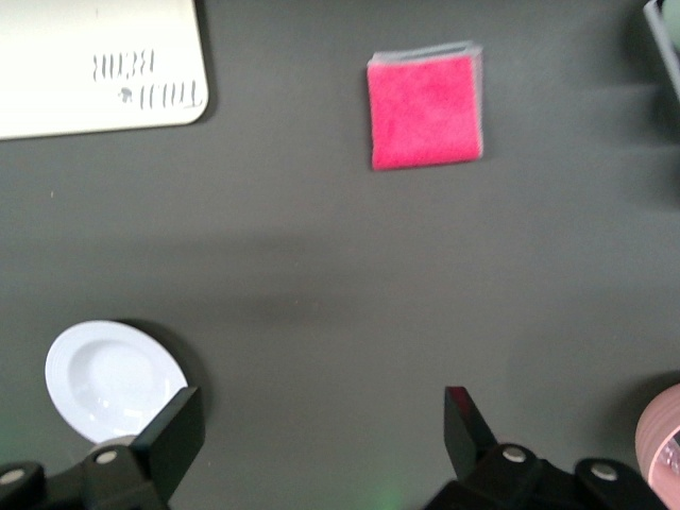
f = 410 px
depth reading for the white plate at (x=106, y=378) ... 60.5 centimetres
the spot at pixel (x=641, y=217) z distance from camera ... 46.2 centimetres
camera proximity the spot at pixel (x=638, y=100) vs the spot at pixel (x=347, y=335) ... The spot at pixel (x=638, y=100)
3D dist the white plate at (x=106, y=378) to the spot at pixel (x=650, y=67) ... 78.7 centimetres
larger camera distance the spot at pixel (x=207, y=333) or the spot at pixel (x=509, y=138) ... The spot at pixel (x=207, y=333)
